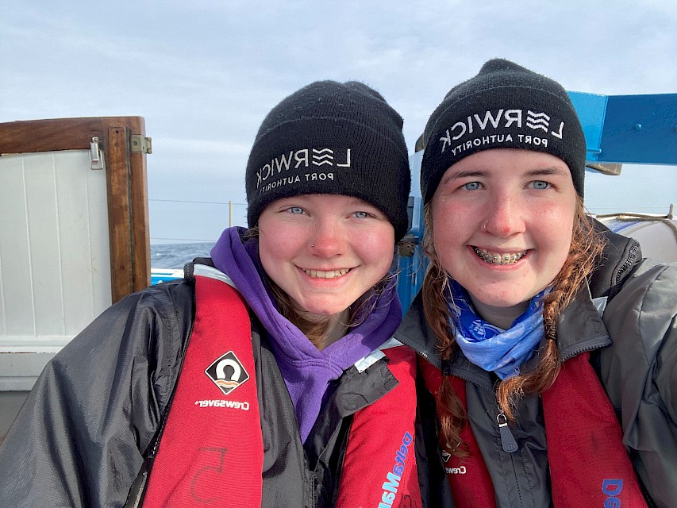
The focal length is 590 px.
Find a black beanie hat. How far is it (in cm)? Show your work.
Position in the image: (331, 151)
Opposite edges: (251, 148), (405, 154)
Size in pixels = √((405 - 251)² + (154 - 148)²) = 154 px
Real size ≈ 19.7 cm
Depth = focal length × real size / size in pixels = 590 × 19.7 / 154 = 75.5 cm
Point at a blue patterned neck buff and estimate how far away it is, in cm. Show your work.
Position in the image: (495, 338)
Opposite edges: (453, 321), (535, 348)
Size in pixels = √((535 - 453)² + (348 - 321)²) = 86 px
Real size ≈ 10.2 cm
Depth = focal length × real size / size in pixels = 590 × 10.2 / 86 = 70.0 cm
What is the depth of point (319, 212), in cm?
73.4
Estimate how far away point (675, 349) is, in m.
0.582
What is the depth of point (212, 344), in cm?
67.8
